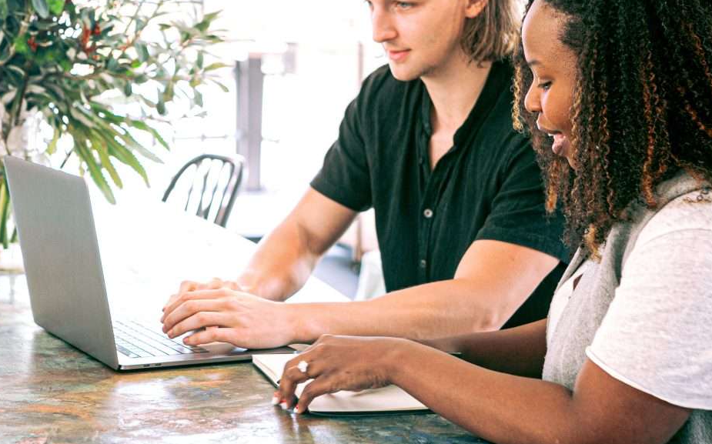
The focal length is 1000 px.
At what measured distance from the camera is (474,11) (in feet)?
5.80

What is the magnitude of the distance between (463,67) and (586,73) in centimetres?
78

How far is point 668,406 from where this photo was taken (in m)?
0.91

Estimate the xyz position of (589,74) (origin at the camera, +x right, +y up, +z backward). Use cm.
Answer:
(23, 15, -99)

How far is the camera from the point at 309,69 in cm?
553

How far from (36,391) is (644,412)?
66 cm

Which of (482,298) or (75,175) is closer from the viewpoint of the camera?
(75,175)

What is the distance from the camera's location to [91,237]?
1.18 meters

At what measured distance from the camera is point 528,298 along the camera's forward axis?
1654mm

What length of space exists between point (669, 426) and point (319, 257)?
1.07 meters

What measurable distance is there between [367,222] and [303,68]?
1.25 meters

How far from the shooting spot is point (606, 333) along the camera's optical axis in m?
0.93

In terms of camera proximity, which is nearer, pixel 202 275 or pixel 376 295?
pixel 202 275

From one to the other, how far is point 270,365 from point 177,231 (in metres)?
1.02

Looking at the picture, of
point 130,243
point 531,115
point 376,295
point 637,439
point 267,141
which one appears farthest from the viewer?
point 267,141

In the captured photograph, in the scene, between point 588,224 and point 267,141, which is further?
point 267,141

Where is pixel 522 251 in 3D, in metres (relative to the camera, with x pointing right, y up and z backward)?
(0.25, -0.04, -1.53)

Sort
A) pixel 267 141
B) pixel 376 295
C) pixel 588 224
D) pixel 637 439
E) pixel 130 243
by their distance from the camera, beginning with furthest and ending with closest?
pixel 267 141, pixel 376 295, pixel 130 243, pixel 588 224, pixel 637 439

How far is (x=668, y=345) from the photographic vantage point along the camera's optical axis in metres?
0.89

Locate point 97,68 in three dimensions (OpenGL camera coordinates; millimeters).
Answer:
(-445, 264, -1706)

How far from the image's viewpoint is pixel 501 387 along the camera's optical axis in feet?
3.28

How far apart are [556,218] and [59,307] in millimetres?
747

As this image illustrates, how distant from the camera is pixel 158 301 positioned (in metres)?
1.57
